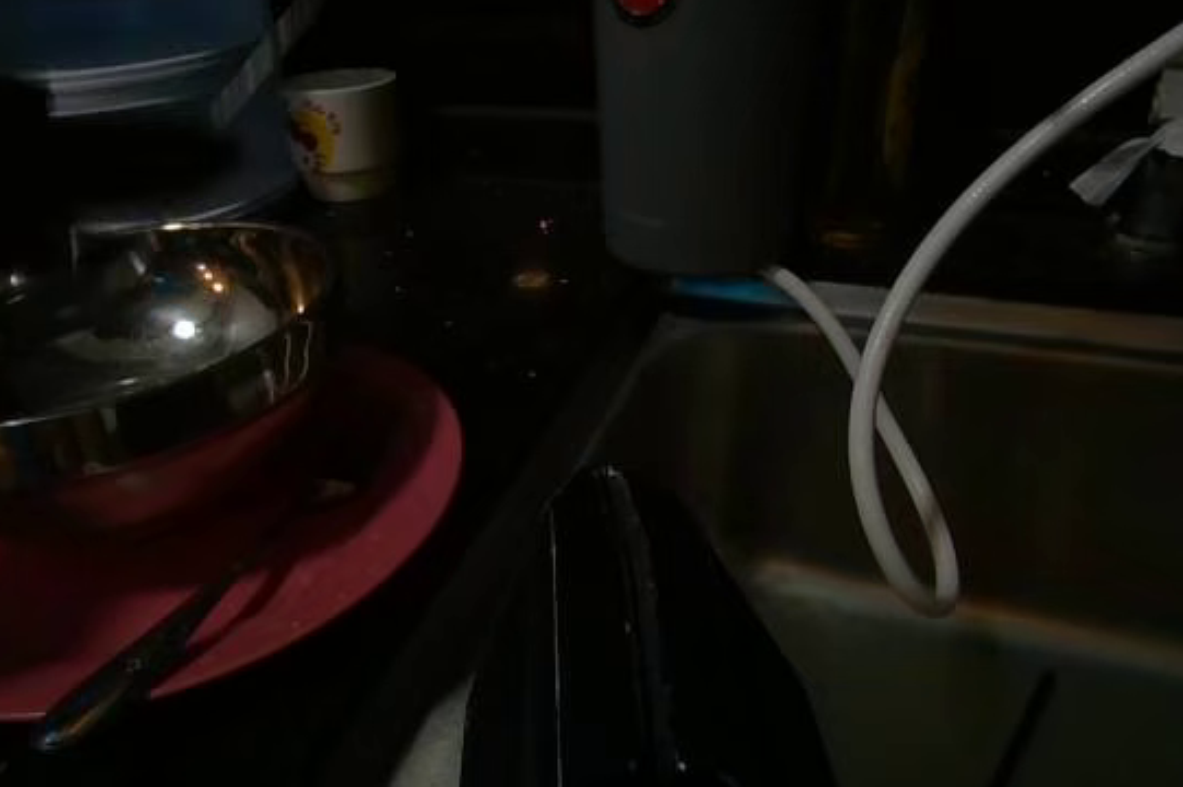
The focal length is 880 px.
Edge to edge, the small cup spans 7.5 centimeters.
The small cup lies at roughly 60.7 centimeters from the camera.
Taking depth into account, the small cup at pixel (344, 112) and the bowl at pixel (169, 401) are 39.5 centimeters apart.
